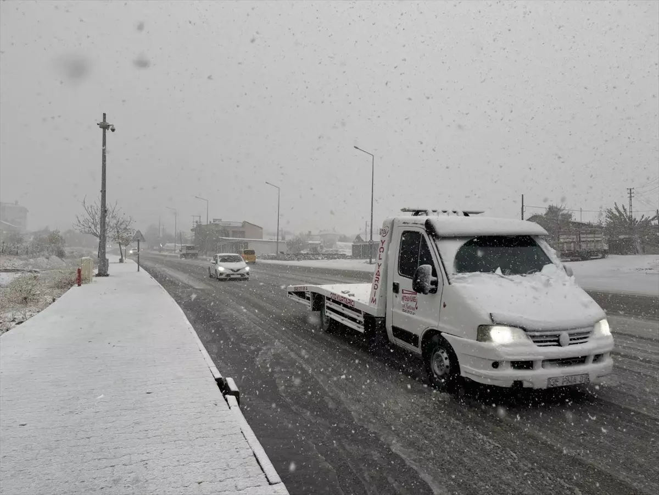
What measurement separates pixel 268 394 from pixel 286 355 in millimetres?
1848

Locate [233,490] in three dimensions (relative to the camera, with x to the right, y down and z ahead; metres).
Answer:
(-0.64, 1.62, 2.85)

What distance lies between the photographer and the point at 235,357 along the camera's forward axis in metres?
7.02

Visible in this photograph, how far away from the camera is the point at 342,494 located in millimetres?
3029

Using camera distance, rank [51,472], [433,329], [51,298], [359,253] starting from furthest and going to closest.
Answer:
1. [359,253]
2. [51,298]
3. [433,329]
4. [51,472]

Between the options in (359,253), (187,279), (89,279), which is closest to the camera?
(89,279)

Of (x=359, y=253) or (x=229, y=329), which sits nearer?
(x=229, y=329)

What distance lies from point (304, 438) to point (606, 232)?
178 ft

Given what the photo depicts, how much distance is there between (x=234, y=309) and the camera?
12.2m

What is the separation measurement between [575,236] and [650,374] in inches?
1494

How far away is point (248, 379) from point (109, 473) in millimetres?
2819

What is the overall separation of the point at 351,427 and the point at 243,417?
1051 mm

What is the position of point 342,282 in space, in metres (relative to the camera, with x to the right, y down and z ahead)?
(0.65, 1.76, 21.58)

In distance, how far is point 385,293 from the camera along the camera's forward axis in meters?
6.54

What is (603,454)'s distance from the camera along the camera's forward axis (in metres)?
3.61

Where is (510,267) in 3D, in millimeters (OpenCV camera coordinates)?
(2253, 242, 5320)

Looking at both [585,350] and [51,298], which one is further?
[51,298]

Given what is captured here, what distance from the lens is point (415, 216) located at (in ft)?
20.1

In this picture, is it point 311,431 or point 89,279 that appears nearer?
point 311,431

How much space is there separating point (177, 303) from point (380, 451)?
421 inches

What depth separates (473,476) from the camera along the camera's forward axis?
3.26m

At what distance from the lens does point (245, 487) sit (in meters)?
2.89

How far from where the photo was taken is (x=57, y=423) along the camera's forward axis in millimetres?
3936
